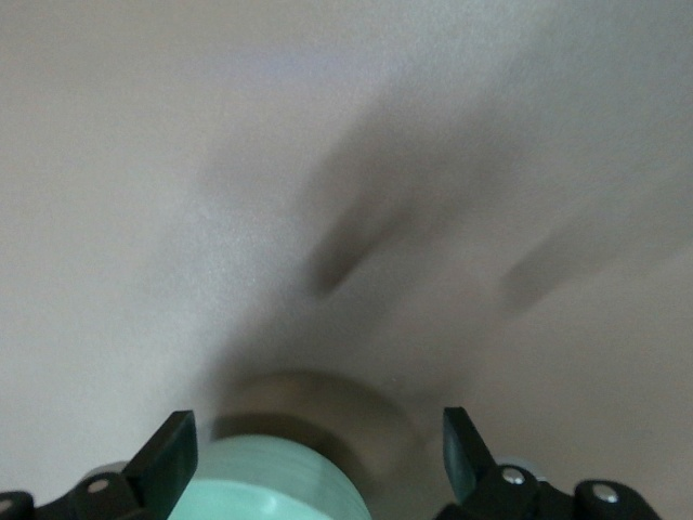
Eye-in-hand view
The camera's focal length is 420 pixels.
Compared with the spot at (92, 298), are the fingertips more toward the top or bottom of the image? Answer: Bottom
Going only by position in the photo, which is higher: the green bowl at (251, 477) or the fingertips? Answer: The fingertips
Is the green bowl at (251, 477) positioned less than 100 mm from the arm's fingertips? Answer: Yes
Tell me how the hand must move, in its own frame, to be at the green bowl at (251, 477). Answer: Left: 32 mm / down: 36 mm / forward: 14 mm
